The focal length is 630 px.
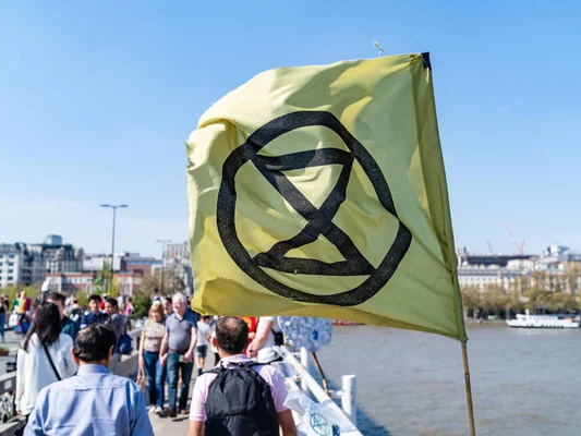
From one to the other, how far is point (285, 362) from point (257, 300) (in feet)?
18.6

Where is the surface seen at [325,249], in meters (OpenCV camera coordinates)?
(0.21, 0.18, 3.74)

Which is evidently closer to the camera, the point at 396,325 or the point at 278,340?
the point at 396,325

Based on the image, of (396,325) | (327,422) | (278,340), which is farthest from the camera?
(278,340)

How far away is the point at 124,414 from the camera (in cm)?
296

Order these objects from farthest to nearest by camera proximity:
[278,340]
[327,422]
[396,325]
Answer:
[278,340] → [327,422] → [396,325]

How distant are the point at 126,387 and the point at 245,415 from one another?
60cm

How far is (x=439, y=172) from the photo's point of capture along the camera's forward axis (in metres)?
3.58

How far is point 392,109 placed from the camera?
377cm

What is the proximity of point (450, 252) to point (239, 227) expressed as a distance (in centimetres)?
124

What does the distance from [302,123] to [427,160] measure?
785 millimetres

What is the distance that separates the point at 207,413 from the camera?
3.22 metres

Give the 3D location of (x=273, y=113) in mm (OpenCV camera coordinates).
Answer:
(-105, -630, 3811)

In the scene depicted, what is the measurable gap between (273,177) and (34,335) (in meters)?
2.68

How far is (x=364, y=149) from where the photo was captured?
3.78m

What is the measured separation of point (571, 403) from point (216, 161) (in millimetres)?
26057

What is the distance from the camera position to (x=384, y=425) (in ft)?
61.9

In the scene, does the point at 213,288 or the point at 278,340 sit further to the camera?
the point at 278,340

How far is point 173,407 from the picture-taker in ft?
28.1

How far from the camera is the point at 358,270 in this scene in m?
3.69

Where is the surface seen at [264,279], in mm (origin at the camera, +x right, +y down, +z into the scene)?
(-155, 366, 3743)

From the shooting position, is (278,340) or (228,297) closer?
(228,297)

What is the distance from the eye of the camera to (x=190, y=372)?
28.3 ft
